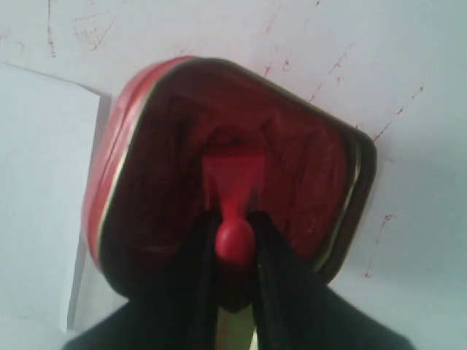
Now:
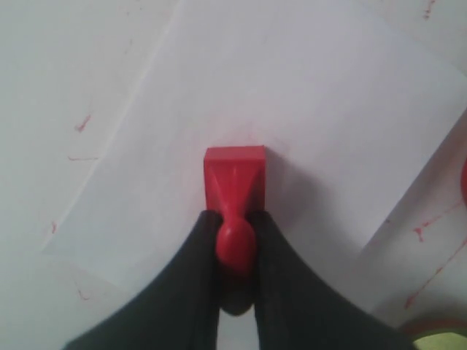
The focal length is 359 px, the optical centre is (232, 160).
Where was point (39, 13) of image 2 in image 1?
out of view
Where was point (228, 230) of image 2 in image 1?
moved
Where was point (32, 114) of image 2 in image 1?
out of view
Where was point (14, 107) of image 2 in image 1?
out of view
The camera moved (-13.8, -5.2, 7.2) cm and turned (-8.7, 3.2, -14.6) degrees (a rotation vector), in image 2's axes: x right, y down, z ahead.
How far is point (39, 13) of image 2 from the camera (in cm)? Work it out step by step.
Same point in image 1: out of view, so can't triangulate
Depth ≈ 11.7 cm
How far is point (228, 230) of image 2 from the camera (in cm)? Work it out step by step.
Same point in image 1: it moved, so can't triangulate
Depth ≈ 9.7 cm
